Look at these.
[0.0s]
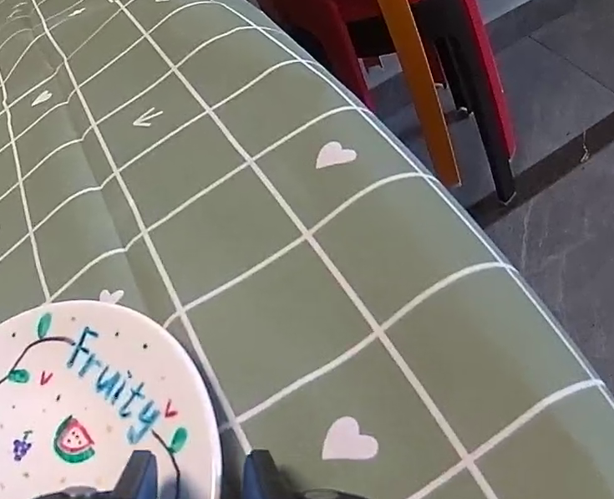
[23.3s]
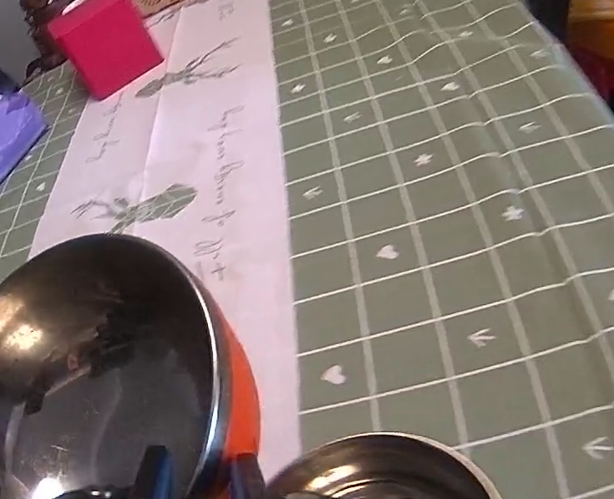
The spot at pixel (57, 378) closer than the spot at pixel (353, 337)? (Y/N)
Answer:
Y
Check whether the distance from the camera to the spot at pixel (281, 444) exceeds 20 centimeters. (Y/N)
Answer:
Y
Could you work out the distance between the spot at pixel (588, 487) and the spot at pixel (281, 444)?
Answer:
About 18.9 centimeters
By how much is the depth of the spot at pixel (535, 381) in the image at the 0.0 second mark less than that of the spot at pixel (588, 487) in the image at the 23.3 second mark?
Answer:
13.9 centimeters
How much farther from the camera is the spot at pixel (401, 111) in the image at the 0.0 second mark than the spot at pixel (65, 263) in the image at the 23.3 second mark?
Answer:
103.2 centimeters
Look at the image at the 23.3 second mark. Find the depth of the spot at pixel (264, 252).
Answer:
About 50.8 centimeters
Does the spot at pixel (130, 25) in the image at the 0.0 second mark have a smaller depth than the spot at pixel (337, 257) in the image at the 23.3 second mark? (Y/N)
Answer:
Y
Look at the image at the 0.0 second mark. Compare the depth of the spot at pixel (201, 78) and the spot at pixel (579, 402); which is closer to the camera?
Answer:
The spot at pixel (579, 402)
